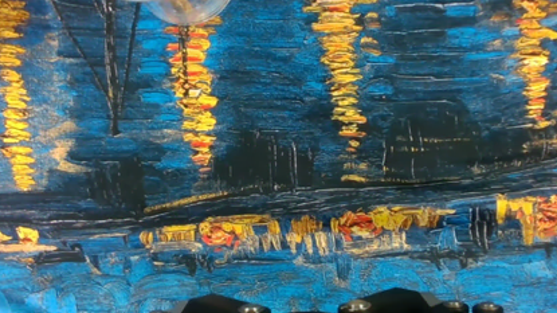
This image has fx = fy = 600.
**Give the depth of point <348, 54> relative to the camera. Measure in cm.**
approximately 44.0 cm

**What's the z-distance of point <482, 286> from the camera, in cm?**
approximately 44.5 cm

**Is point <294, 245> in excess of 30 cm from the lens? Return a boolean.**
true

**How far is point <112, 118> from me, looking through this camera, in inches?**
approximately 17.7 in

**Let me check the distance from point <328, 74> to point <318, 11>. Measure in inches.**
approximately 1.8 in

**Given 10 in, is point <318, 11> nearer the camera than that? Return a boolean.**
false

